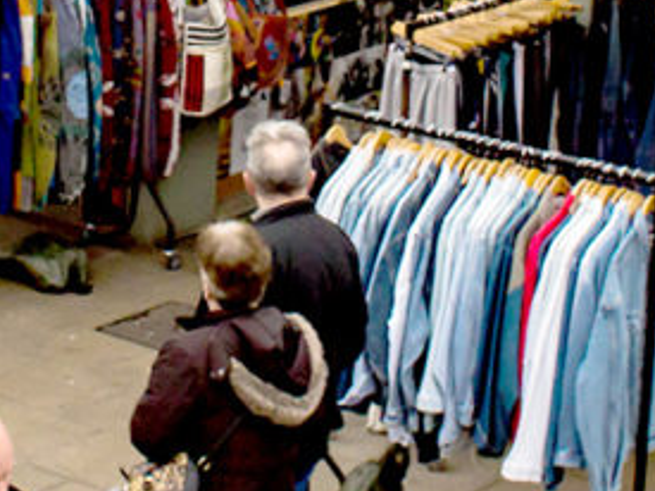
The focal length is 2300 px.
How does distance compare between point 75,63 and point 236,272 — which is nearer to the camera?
point 236,272

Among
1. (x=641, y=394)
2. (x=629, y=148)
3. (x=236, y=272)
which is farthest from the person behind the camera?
(x=629, y=148)

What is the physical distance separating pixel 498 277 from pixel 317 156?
3.97 ft

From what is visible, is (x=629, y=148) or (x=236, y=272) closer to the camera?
(x=236, y=272)

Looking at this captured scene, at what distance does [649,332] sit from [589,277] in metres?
0.28

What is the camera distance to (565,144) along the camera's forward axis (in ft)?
31.3

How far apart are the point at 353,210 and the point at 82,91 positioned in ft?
10.9

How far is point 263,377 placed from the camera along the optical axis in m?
6.37

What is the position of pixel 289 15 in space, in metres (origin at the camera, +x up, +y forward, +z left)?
(1.28, 12.83, 0.21)

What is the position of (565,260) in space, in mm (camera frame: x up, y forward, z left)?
(-49, 7358, -752)

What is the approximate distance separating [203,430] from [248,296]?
39cm

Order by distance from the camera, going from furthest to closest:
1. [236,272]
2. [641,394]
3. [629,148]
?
1. [629,148]
2. [641,394]
3. [236,272]

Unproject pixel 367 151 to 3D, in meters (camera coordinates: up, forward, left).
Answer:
(0.32, 7.86, -0.14)

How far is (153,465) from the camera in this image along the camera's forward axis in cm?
639

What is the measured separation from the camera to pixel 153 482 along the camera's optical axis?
6338mm

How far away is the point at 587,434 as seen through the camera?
7458mm

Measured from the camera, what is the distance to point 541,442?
24.6 ft

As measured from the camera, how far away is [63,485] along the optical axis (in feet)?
29.3

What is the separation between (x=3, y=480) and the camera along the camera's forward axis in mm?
4852

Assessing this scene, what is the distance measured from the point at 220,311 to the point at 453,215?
1380mm

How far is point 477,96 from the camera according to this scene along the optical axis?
8.88 m

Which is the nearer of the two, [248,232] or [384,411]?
[248,232]

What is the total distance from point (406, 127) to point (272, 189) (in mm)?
860
